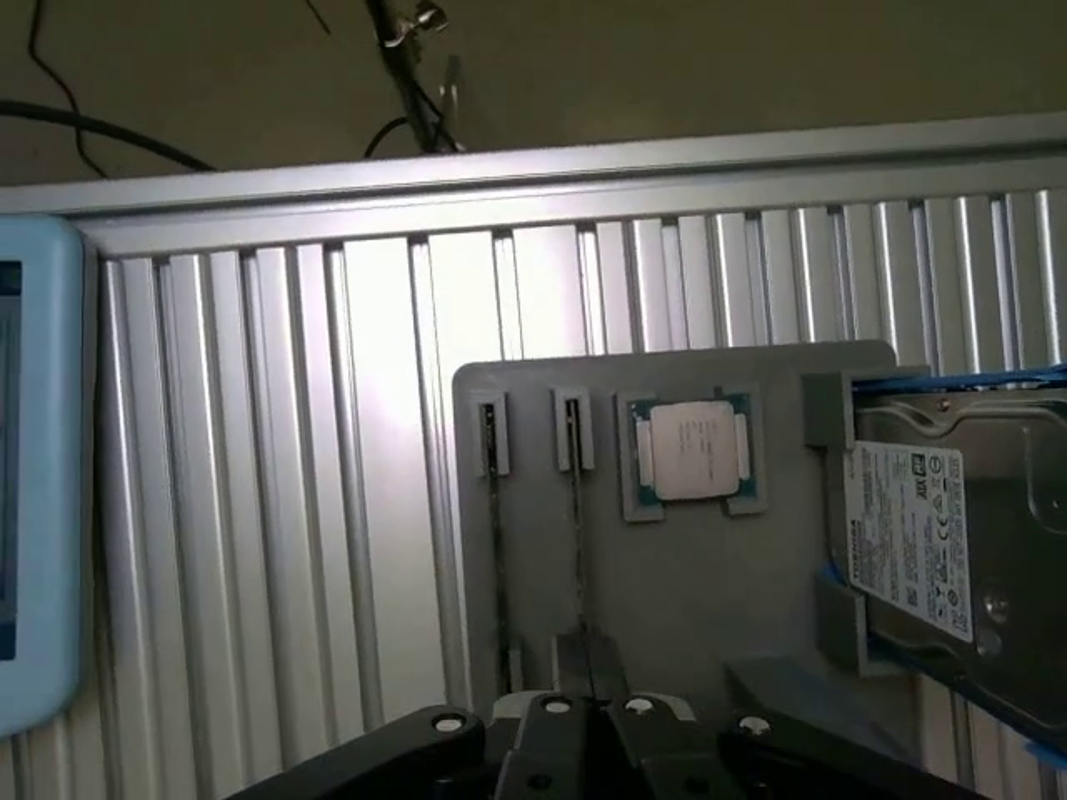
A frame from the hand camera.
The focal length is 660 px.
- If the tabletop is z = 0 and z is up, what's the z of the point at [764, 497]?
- 1.9 centimeters
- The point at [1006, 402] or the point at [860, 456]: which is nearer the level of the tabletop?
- The point at [860, 456]
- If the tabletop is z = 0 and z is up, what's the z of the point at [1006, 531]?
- 12.4 centimeters
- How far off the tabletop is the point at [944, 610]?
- 9.5 centimeters
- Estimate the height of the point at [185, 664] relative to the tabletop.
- 0.0 centimeters
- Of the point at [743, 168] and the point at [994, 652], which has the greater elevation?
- The point at [994, 652]
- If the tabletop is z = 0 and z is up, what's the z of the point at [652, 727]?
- 20.5 centimeters
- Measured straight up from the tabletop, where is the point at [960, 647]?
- 10.1 centimeters
